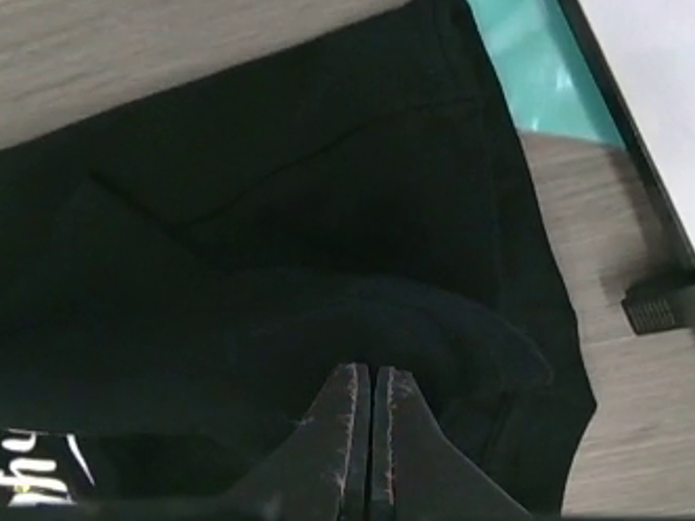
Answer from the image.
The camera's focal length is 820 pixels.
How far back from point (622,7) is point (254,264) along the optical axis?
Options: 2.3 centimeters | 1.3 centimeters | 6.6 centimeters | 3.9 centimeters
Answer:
6.6 centimeters
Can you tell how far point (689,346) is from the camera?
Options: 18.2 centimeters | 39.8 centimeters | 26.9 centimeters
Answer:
26.9 centimeters
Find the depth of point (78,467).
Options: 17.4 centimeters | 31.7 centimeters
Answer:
31.7 centimeters
